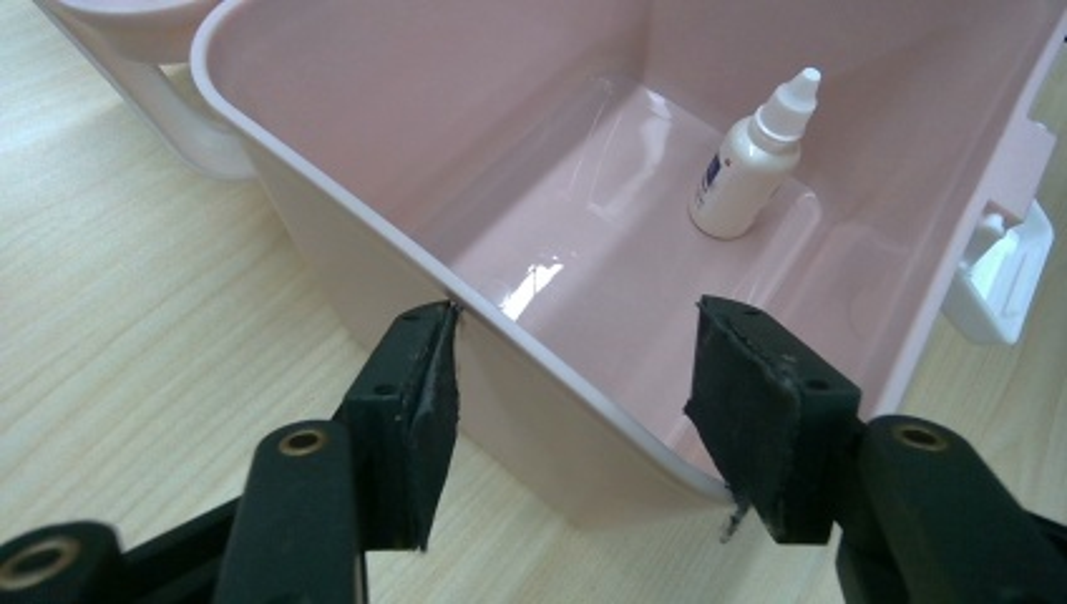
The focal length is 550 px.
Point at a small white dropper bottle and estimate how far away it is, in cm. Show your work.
Location: (753, 159)
Edges: (701, 231), (819, 71)
Size in the image = √((819 - 701)² + (231 - 71)²) = 199 px
Physical size ≈ 8.3 cm
Depth = focal length · physical size / size in the image = 550 · 8.3 / 199 = 22.9 cm
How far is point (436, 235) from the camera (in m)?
0.242
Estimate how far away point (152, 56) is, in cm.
14.2
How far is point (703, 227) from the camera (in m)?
0.258
